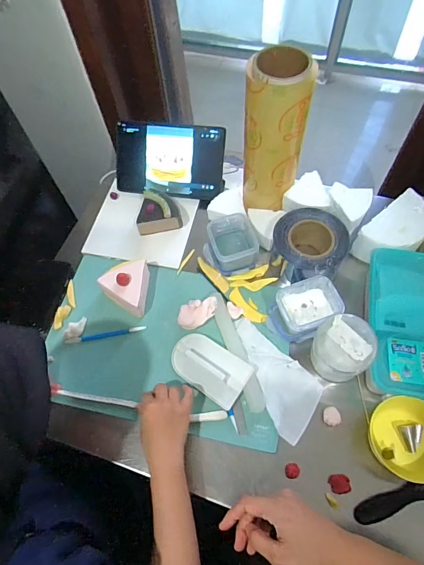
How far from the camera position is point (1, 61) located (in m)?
0.79

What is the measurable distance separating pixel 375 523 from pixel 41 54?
109.2cm

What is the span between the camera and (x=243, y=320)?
66.8 centimetres

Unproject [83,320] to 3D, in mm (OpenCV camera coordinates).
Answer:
(-244, 72, 682)

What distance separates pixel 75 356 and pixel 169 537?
1.087ft

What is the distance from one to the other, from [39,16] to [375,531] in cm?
110.8

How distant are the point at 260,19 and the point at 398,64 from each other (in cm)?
78.8

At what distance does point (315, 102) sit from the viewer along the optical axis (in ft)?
7.65

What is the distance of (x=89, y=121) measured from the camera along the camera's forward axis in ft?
3.05

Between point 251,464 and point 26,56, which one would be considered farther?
point 26,56

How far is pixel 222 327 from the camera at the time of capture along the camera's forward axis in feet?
2.17

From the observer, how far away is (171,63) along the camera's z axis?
101.7 centimetres

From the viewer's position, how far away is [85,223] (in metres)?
0.80

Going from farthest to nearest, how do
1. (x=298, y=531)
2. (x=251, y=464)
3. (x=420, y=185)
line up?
(x=420, y=185) → (x=251, y=464) → (x=298, y=531)

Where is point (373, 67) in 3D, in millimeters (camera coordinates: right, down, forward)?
(905, -1211, 2028)

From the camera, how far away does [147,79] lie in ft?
2.73

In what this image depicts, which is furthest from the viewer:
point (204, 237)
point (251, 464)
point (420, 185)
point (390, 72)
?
point (390, 72)

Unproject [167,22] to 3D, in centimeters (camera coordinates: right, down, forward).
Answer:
(-11.5, -67.5, 93.7)

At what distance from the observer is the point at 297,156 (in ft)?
2.11

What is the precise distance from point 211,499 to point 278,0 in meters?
2.34

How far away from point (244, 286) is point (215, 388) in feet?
0.68
